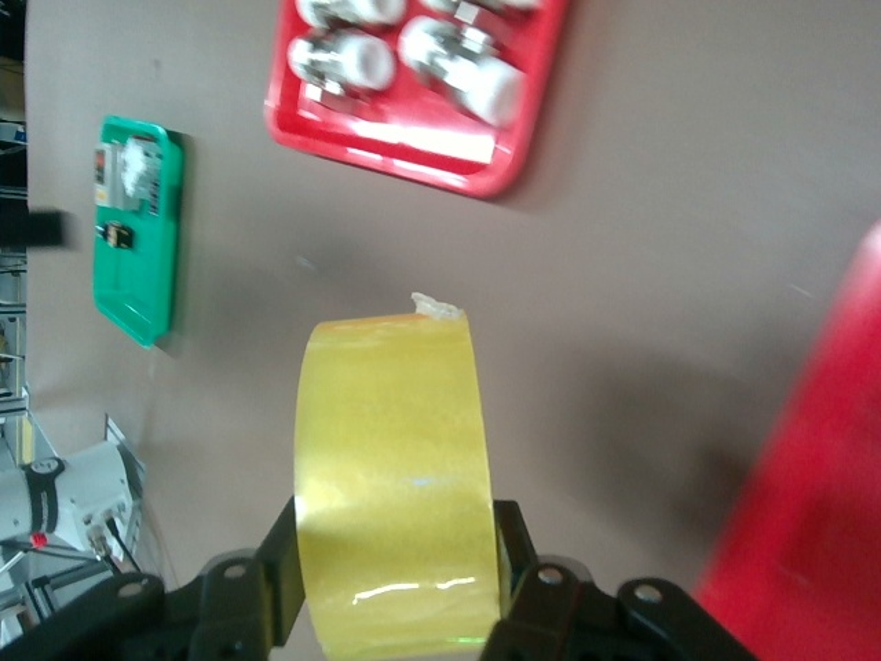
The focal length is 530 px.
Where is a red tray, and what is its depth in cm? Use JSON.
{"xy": [417, 138], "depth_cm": 46.9}
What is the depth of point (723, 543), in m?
0.328
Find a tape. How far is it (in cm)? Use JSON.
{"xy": [395, 529], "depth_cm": 13.2}
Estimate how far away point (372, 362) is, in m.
0.151
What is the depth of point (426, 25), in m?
0.401
